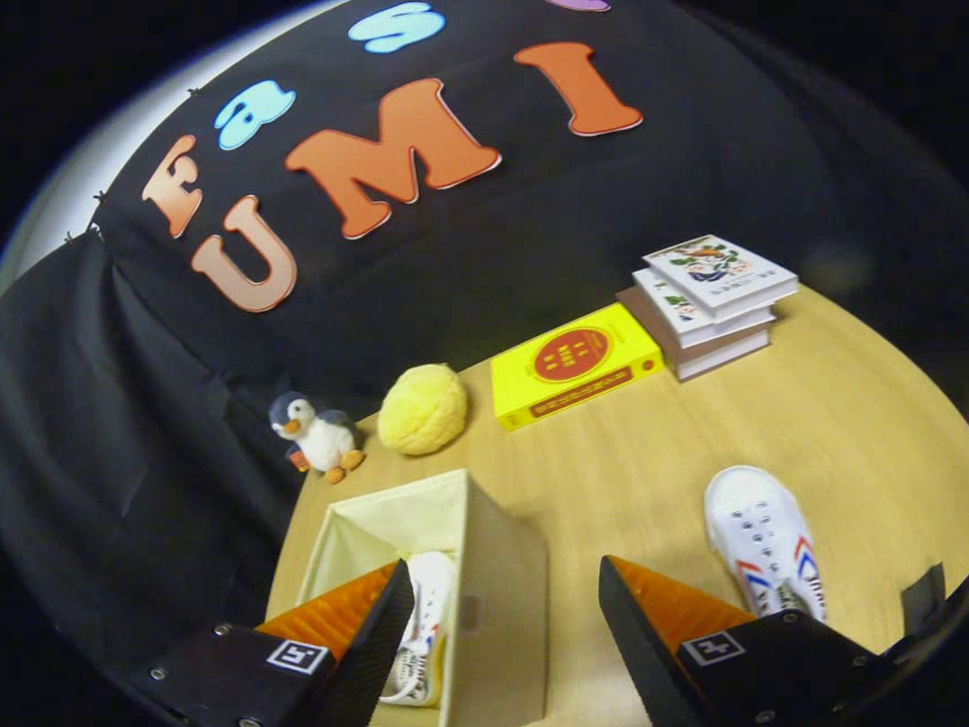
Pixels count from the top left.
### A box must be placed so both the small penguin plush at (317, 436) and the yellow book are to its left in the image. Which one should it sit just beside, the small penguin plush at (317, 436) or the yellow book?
the yellow book

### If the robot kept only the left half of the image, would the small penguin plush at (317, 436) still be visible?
yes

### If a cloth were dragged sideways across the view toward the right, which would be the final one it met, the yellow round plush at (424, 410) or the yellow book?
the yellow book

